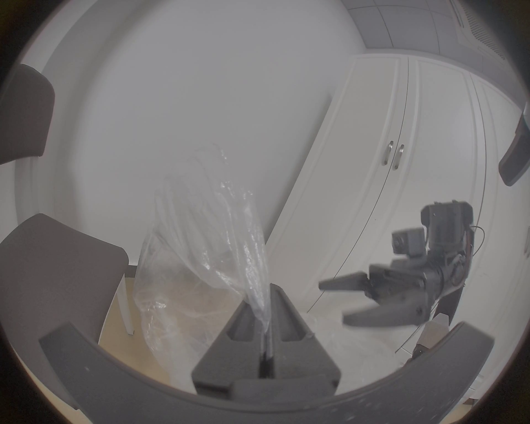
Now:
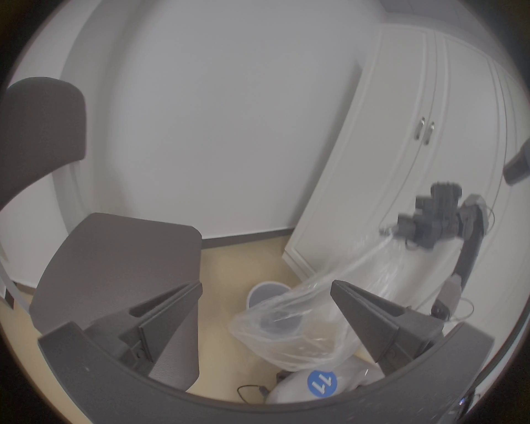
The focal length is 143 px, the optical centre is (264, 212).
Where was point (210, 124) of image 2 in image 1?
[169, 144]
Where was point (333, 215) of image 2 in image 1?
[295, 250]
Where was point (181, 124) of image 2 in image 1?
[140, 140]
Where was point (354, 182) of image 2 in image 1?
[317, 214]
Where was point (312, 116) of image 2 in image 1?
[279, 147]
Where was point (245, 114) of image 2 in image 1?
[207, 137]
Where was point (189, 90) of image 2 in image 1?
[154, 107]
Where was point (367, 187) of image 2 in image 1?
[331, 219]
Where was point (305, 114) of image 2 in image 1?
[272, 144]
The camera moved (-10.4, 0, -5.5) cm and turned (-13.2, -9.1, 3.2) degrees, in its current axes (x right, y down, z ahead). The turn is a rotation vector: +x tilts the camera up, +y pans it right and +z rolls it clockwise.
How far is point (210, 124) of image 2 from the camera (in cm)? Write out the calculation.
Same point in image 1: (169, 144)
Lens distortion: too large to triangulate
Depth ≈ 52.6 cm
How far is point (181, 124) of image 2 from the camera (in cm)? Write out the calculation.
Same point in image 1: (140, 140)
Lens distortion: too large to triangulate
Depth ≈ 46.5 cm
